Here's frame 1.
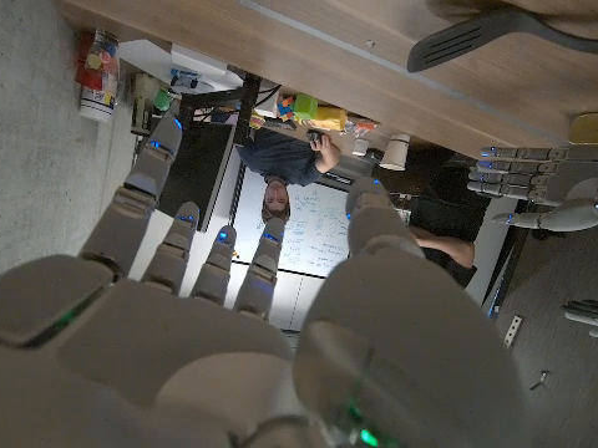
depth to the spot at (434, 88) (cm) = 58.9
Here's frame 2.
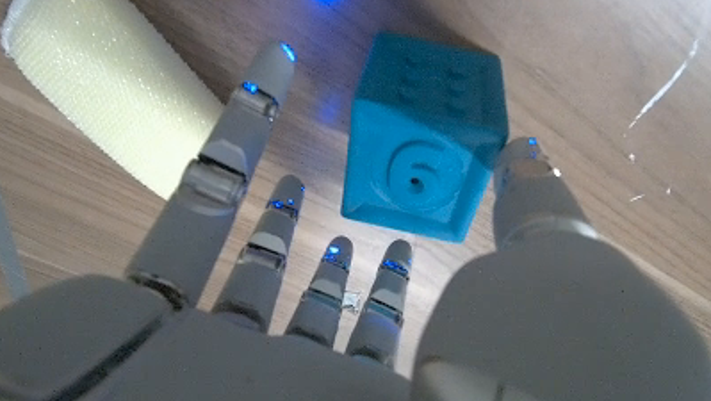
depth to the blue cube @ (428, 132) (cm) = 12.8
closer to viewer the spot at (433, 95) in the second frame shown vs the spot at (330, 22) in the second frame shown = spot at (433, 95) in the second frame shown
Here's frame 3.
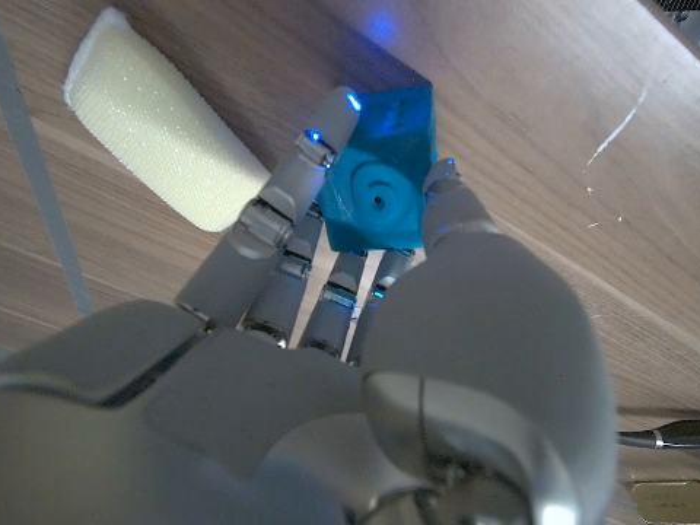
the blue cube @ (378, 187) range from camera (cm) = 13.8
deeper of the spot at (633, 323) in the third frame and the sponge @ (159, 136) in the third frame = spot at (633, 323) in the third frame
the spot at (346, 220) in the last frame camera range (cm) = 15.0
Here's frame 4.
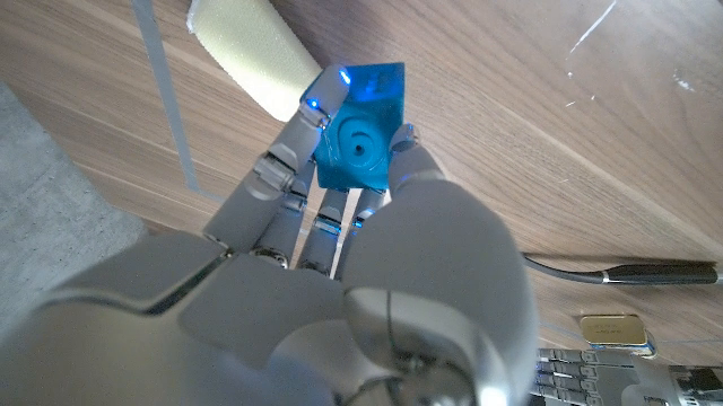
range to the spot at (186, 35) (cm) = 22.3
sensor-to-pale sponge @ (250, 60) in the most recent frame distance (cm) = 20.4
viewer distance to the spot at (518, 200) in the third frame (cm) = 18.9
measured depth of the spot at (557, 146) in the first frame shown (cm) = 74.7
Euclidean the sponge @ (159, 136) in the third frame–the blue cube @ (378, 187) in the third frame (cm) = 13.0
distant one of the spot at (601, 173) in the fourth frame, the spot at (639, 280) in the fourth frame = spot at (639, 280) in the fourth frame
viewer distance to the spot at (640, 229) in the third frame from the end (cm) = 20.9
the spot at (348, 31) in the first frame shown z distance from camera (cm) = 45.6
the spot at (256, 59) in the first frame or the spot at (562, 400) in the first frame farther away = spot at (562, 400) in the first frame
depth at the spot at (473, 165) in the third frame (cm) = 18.0
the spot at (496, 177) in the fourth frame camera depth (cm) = 27.8
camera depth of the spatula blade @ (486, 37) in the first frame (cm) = 38.8
